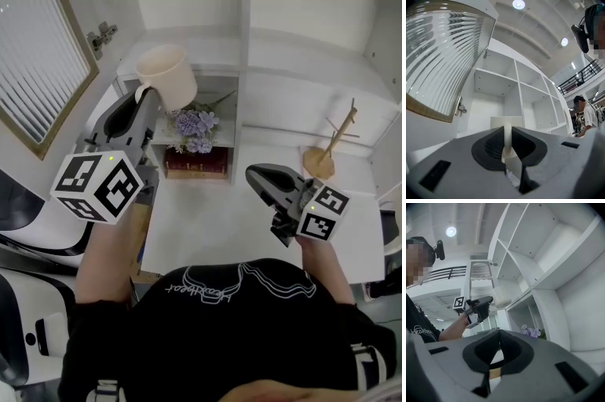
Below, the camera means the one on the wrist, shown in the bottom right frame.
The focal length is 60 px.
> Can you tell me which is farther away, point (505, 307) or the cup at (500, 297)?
point (505, 307)
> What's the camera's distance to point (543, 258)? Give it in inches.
13.0 in
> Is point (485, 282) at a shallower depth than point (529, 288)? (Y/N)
N
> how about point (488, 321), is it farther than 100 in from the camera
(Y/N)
Y
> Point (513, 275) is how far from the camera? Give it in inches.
22.6 in
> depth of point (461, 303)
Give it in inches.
8.7 in
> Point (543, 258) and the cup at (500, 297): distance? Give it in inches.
16.8 in
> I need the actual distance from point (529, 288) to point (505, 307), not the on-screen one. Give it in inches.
10.2 in
